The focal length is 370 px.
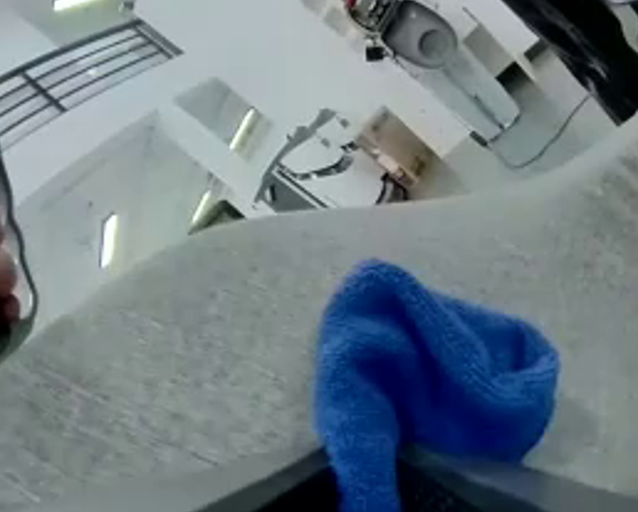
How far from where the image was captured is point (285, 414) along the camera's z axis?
0.111 metres

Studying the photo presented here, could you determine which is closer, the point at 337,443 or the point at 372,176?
the point at 337,443

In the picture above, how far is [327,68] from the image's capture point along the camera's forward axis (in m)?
3.196

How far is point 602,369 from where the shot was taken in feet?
0.442

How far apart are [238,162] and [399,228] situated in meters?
3.705

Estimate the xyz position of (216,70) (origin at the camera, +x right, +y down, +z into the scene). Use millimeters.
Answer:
(-1135, -1969, 3799)

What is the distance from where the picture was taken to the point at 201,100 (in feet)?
12.926

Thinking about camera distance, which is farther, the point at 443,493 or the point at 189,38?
the point at 189,38

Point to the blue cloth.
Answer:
(433,352)

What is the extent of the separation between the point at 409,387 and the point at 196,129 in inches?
155.27

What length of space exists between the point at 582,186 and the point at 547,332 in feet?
0.244

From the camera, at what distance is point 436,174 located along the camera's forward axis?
9.520 ft

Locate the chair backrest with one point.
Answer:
(149,347)

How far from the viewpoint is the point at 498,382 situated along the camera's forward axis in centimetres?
10.0

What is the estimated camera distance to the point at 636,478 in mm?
122

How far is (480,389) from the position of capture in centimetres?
9.9

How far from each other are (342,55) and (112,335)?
11.289 feet

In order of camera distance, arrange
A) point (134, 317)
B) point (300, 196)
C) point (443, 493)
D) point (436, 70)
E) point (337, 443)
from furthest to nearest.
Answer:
point (300, 196)
point (436, 70)
point (134, 317)
point (337, 443)
point (443, 493)

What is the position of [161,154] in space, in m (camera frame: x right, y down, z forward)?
(-1.821, -1.157, 4.190)
